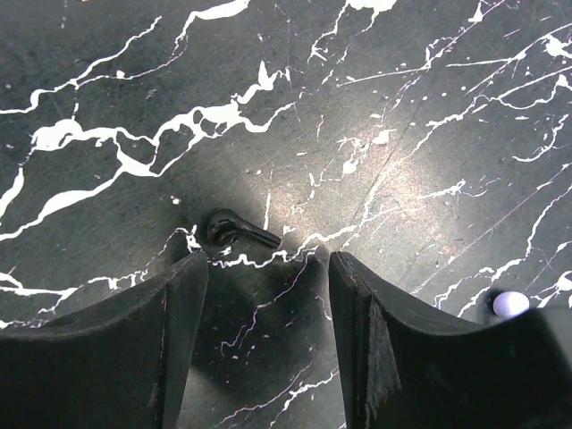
Sideways move to line up with the small black bean-shaped plastic earbud @ x=237, y=231, please.
Answer: 14 mm left
How far is it, along the gripper's heading, from the fingertips to the small black bean-shaped plastic earbud @ x=237, y=231?
A) 69 mm
B) 145 mm
C) 33 mm
D) 15 mm
Answer: D)
